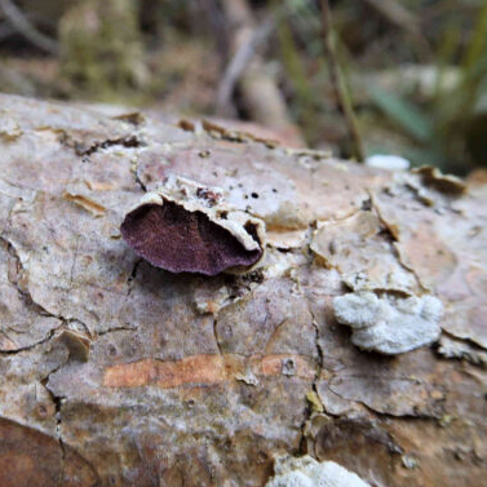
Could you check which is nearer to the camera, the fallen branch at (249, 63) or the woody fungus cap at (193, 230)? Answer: The woody fungus cap
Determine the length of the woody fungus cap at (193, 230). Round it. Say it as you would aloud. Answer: Two centimetres
